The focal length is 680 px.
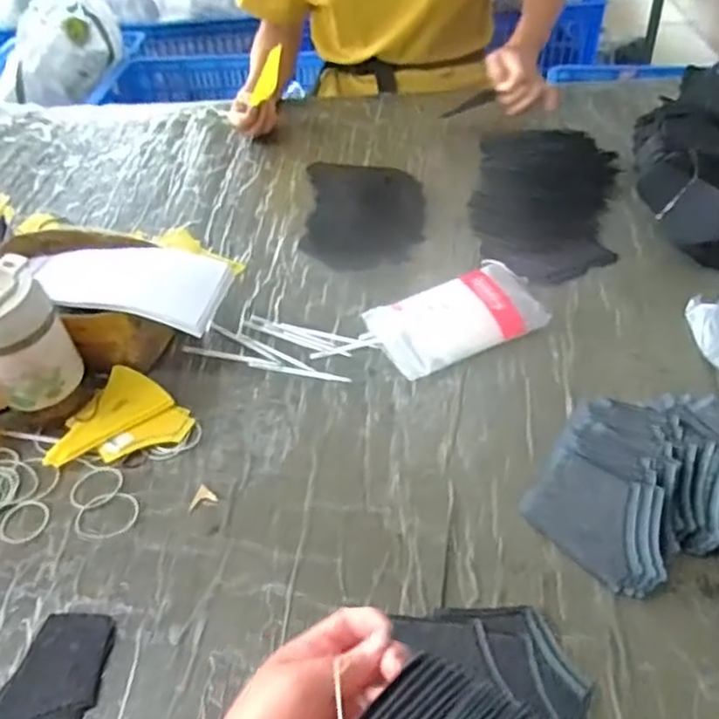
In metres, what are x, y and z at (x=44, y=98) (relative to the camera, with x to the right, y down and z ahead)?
(-0.748, -0.620, 1.616)

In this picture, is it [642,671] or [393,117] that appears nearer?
[642,671]

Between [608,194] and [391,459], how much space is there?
19.60 inches

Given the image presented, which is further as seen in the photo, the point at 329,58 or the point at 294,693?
the point at 329,58

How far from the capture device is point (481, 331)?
27.79 inches

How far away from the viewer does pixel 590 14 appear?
212.0cm

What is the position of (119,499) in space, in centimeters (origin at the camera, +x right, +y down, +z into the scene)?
(-21.4, 12.5, 60.9)

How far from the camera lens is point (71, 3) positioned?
1.66 m

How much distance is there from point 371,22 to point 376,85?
3.89 inches

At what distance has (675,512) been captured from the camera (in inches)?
20.73

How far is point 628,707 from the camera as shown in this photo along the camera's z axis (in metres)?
0.45

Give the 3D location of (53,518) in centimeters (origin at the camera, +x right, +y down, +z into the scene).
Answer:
(-26.7, 13.9, 59.5)

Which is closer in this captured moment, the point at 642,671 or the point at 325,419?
the point at 642,671

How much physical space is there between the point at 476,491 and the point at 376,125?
66.6cm

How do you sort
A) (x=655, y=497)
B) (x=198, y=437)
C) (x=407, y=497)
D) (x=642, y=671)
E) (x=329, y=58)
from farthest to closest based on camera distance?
(x=329, y=58) → (x=198, y=437) → (x=407, y=497) → (x=655, y=497) → (x=642, y=671)

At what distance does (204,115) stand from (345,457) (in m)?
0.72

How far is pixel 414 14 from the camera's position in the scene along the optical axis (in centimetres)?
106.1

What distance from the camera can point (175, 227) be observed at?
907 mm

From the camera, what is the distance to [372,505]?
590 mm

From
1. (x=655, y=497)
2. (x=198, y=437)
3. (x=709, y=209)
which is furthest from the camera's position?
(x=709, y=209)

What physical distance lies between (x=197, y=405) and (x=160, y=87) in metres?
1.38

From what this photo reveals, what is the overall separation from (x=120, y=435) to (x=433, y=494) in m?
0.30

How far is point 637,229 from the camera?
0.81 m
